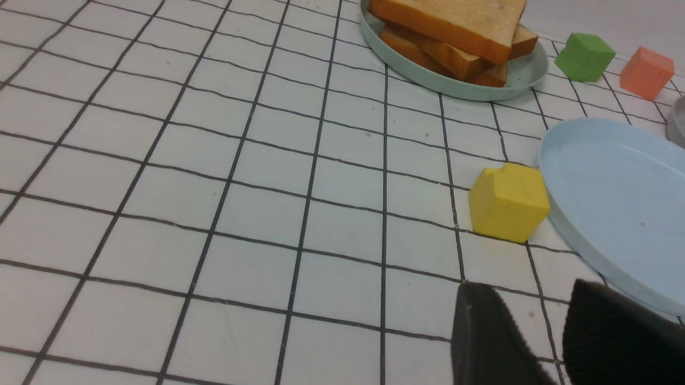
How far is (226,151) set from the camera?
1.030 feet

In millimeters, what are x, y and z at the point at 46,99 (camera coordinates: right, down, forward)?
(-187, -62, 303)

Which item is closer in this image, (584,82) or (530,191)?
(530,191)

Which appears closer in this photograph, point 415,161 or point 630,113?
point 415,161

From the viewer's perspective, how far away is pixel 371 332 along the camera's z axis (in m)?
0.247

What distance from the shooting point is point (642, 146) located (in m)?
0.427

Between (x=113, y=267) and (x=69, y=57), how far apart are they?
18.8 cm

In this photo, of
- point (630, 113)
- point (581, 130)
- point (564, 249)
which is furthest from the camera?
point (630, 113)

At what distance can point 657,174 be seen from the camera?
419mm

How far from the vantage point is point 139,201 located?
10.48 inches

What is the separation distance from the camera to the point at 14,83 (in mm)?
306

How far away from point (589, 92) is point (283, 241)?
39.8 cm

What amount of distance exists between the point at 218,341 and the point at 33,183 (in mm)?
134

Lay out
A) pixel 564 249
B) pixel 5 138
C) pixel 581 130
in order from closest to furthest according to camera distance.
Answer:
pixel 5 138 → pixel 564 249 → pixel 581 130

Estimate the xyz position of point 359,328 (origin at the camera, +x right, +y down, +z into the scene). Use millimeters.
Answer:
(7, 66, 247)

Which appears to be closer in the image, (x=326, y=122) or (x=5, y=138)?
(x=5, y=138)

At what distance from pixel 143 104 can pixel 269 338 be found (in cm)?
18.9

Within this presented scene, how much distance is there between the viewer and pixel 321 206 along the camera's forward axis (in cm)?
30.2

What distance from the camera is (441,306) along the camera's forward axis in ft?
0.891

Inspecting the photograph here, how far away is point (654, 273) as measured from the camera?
0.334m

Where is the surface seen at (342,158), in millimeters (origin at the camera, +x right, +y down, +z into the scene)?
(-2, -28, 341)

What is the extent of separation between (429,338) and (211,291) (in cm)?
11.5

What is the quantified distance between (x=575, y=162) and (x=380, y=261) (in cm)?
22.0
